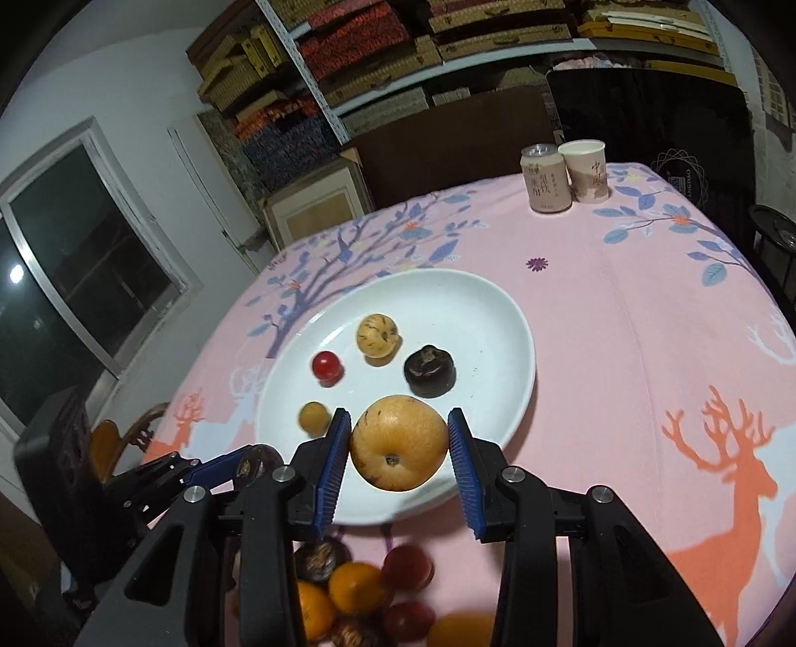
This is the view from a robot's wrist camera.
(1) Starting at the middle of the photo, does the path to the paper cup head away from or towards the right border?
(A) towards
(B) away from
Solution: (A) towards
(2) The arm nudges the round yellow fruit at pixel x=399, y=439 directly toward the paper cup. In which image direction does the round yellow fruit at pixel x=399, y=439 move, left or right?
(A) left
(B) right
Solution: (B) right
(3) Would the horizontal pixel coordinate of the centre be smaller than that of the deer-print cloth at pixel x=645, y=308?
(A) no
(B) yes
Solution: (B) yes
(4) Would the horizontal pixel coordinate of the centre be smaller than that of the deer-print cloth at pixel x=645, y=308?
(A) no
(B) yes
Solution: (B) yes
